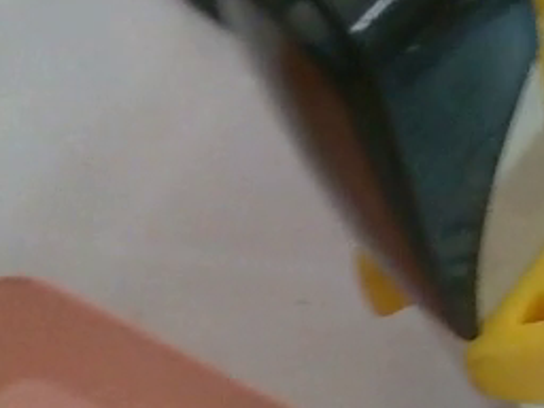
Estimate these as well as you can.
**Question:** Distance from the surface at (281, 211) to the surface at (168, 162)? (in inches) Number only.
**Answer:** 2.0

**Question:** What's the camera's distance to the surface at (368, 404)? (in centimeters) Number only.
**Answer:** 26.0

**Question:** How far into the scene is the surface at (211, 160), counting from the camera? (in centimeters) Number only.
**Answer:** 33.7

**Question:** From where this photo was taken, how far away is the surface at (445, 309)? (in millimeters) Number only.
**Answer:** 112

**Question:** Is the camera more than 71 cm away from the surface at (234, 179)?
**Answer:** no

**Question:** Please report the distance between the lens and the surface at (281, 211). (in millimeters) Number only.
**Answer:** 319

